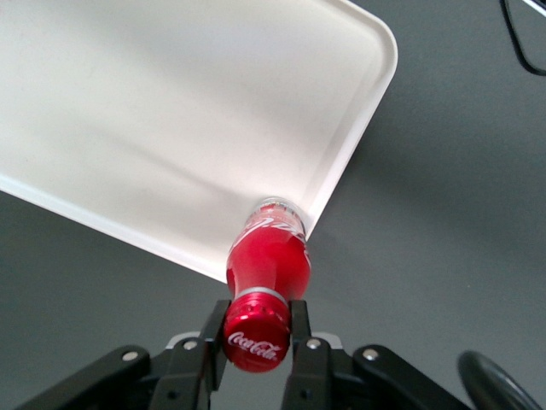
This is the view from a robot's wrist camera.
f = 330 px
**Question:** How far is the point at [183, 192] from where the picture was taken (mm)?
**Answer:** approx. 298 millimetres

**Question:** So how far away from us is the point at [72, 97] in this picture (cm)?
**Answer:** approx. 27.3 centimetres

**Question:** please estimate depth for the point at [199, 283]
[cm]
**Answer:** approx. 32.0 centimetres

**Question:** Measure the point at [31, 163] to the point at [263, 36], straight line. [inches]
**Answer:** approx. 8.9 inches

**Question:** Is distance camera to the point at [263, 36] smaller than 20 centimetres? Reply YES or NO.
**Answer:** NO

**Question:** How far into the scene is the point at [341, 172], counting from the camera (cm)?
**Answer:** approx. 30.6 centimetres

